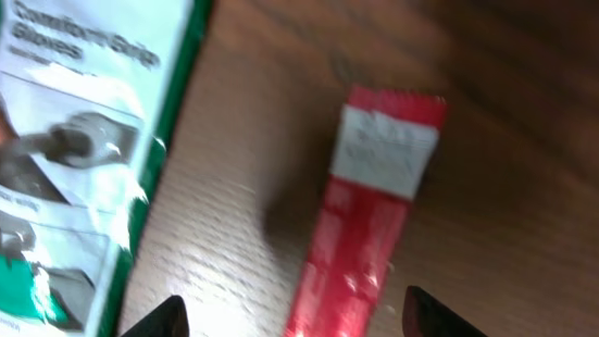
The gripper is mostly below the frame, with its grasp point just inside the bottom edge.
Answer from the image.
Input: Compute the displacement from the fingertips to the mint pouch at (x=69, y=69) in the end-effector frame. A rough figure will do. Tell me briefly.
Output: 8cm left, 6cm up and 6cm forward in the hand's frame.
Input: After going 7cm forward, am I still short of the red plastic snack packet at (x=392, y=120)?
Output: No
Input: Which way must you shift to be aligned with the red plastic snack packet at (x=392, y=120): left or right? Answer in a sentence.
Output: I'm going with right.
